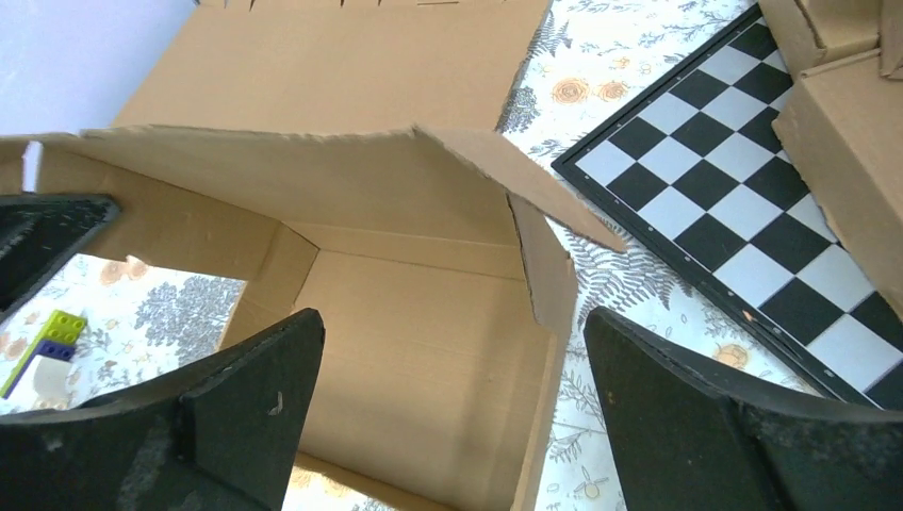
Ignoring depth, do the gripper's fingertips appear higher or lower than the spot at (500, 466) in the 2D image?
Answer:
In the 2D image, the gripper's fingertips appear higher than the spot at (500, 466).
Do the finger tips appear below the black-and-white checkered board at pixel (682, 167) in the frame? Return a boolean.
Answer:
True.
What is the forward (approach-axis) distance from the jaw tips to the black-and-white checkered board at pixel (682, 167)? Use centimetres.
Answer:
21.3 cm from the fingertips.
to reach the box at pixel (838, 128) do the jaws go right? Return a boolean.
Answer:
true
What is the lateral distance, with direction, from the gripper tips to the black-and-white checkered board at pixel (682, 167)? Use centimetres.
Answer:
Roughly 18.3 cm right for the black-and-white checkered board at pixel (682, 167).
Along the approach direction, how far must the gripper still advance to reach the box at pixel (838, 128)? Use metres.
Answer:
Approx. 0.172 m.
